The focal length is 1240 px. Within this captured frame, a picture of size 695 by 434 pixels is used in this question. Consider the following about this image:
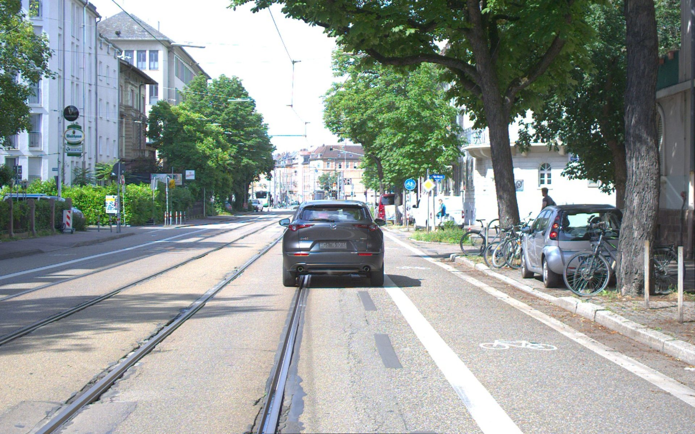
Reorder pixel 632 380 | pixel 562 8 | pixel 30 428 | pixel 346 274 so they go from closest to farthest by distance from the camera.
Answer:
pixel 30 428, pixel 632 380, pixel 346 274, pixel 562 8

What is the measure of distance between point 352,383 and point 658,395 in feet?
8.31

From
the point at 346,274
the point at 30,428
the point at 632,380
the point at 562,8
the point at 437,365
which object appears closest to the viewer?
the point at 30,428

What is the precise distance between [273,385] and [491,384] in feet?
6.17

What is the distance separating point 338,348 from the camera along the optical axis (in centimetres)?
1310

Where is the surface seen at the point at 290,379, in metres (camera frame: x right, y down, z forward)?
(-0.49, 1.46, 10.93)

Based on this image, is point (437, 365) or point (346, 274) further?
point (346, 274)

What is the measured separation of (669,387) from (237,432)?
166 inches

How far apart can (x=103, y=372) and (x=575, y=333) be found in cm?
632

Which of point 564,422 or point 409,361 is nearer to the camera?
point 564,422

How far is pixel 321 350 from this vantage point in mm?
13033

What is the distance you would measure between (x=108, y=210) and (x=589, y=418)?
66.2 m

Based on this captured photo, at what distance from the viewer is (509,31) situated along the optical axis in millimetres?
33828

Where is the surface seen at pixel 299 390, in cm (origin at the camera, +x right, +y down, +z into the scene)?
(-37, 143, 1005)

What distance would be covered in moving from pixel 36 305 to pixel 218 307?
263 cm

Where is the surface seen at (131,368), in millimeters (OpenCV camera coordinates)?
(-1983, 1438, 11493)

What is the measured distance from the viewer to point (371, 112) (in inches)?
2899

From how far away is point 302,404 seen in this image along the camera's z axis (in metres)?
9.41

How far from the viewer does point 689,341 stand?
13233 mm

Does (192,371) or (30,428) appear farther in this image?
(192,371)

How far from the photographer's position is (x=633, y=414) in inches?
363

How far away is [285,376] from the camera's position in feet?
36.2

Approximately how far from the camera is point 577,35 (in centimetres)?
2811
